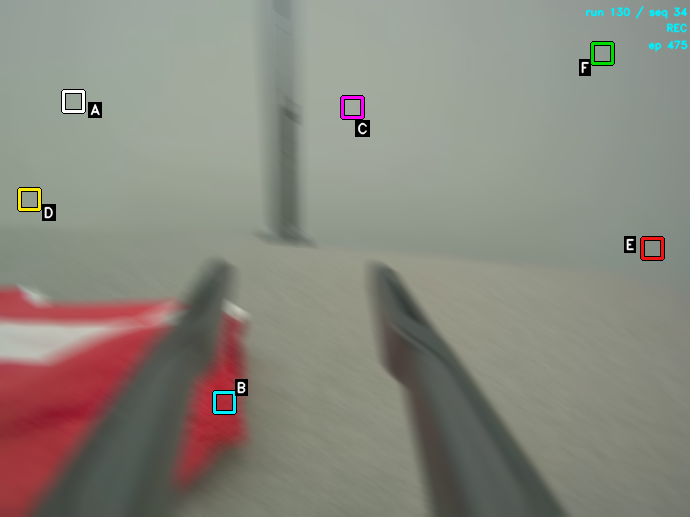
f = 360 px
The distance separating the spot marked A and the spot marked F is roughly 959 mm.
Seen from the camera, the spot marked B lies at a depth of 169 mm.
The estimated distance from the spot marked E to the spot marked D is 1354 mm.
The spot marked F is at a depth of 563 mm.
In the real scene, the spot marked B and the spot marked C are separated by 581 mm, point to point.
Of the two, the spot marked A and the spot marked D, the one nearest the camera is the spot marked A.
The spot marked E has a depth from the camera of 698 mm.
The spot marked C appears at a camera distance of 632 mm.
